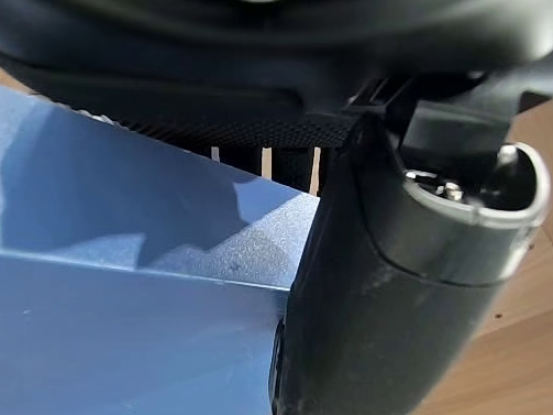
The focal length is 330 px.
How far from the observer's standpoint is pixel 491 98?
0.181 ft

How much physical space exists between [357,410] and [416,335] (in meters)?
0.029

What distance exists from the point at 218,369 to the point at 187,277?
4.5 cm

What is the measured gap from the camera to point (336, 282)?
0.233 feet

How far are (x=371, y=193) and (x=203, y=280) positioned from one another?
4.9 cm

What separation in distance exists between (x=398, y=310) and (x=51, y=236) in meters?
0.081

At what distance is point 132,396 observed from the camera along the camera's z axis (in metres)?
0.120

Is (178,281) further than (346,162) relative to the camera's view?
Yes

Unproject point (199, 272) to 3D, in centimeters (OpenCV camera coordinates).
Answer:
(-2.0, 1.7, 8.6)

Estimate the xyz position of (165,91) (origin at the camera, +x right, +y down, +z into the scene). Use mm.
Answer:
(-19, -20, 58)

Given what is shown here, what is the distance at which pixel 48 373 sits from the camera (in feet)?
0.371

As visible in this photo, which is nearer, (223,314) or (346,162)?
(346,162)

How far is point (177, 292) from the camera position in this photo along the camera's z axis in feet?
0.293

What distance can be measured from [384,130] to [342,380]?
2.37 inches

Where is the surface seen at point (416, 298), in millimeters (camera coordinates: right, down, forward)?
(27, 18, 64)

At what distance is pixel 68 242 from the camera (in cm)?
8.1

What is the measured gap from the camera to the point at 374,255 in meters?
0.063

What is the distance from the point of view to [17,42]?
0.164 feet

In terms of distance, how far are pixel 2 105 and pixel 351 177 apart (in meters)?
0.086

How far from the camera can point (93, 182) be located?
3.46 inches

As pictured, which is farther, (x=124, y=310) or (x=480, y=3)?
(x=124, y=310)

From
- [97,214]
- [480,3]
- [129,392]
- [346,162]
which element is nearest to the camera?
[480,3]

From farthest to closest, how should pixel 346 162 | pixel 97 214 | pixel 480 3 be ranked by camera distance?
1. pixel 97 214
2. pixel 346 162
3. pixel 480 3
